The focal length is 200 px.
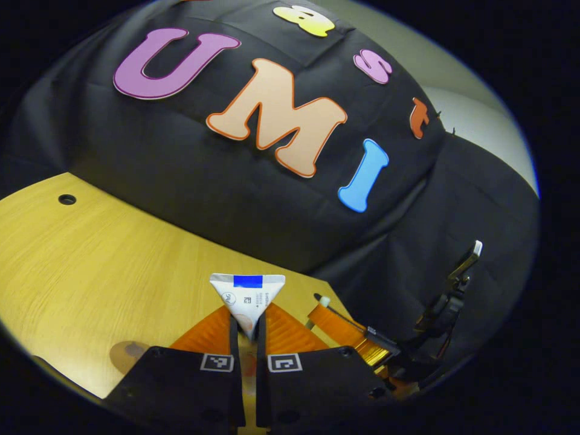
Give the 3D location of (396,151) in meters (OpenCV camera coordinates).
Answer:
(0.415, -0.274, 0.615)

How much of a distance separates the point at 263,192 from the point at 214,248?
234 mm

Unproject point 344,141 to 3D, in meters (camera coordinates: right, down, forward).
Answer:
(0.178, -0.263, 0.540)

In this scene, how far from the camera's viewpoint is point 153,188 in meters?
0.423

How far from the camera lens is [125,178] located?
1.238 feet

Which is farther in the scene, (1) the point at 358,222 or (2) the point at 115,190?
(1) the point at 358,222

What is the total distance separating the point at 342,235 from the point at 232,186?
1.412ft

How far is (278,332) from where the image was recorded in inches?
3.57

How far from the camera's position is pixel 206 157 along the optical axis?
437mm

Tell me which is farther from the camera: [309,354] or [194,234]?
[194,234]

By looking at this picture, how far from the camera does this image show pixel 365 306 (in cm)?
71.2

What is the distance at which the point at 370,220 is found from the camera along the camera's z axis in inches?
27.67

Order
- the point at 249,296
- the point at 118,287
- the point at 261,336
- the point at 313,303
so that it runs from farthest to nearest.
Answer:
the point at 313,303 → the point at 118,287 → the point at 249,296 → the point at 261,336

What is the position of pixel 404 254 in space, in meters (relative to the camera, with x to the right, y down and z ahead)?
(0.477, 0.160, 0.681)

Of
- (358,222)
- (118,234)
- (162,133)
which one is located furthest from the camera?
(358,222)

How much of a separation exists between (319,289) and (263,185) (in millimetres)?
475

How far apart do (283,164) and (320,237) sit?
310 millimetres

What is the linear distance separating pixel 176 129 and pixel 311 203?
45.1cm

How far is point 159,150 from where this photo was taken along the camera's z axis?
0.384 meters

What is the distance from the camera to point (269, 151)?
0.481 m

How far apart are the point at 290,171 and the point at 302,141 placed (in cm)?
10.5

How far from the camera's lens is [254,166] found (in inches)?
19.22

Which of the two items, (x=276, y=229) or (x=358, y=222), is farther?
(x=358, y=222)
